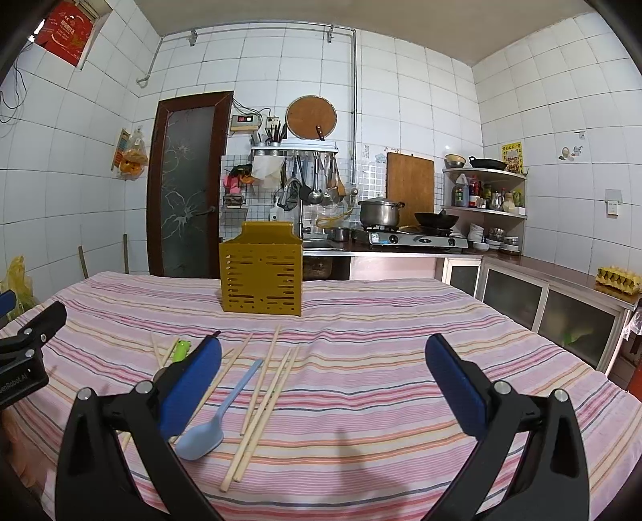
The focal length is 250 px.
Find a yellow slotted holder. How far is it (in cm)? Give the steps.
Position in the image: (261, 263)
Edges: (220, 267), (302, 269)
Size in the image = √((302 - 220)² + (269 - 267)²) = 82 px
Actual size ≈ 15.1 cm
Distance from the camera = focal length × actual size / size in the image = 250 × 15.1 / 82 = 46.0 cm
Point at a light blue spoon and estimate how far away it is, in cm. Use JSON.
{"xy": [204, 438], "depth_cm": 15.3}
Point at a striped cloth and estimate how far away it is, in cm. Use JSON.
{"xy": [364, 438], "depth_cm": 17.1}
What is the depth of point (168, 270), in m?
1.67
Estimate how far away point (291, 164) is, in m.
1.58
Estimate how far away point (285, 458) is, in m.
0.15
